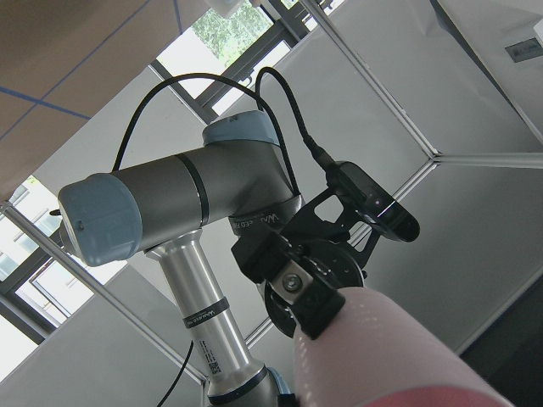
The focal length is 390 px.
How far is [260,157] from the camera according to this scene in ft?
1.365

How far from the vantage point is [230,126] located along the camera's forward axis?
0.421 meters

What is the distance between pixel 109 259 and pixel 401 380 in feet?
0.950

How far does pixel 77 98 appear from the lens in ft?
3.376

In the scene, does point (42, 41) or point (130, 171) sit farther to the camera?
point (42, 41)

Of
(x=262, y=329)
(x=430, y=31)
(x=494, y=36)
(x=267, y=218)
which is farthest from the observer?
(x=430, y=31)

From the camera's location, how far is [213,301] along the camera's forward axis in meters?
0.585

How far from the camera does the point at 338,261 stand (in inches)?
12.28

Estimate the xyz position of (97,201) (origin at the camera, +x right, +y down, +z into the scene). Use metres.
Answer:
(-0.147, -0.004, 0.332)

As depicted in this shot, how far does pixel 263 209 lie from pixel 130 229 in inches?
5.32

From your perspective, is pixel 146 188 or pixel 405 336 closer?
pixel 405 336

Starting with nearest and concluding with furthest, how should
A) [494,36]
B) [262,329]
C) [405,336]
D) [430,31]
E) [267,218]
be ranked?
[405,336] < [267,218] < [262,329] < [494,36] < [430,31]

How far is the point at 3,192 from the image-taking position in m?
1.173

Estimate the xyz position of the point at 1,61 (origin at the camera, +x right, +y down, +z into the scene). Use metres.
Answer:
(-0.439, -0.234, 0.636)

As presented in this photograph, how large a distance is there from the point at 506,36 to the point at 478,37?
0.231 metres

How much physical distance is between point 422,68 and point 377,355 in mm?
3060

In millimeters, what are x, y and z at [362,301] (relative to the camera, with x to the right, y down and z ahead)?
(40, 43, 175)

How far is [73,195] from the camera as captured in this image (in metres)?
0.331

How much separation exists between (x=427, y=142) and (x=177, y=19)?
940 millimetres

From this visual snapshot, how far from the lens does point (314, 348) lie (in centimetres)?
15.5

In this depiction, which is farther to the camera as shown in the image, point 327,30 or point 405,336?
point 327,30

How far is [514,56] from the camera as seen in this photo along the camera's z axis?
2582 millimetres

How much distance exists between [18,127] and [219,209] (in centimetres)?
74.0
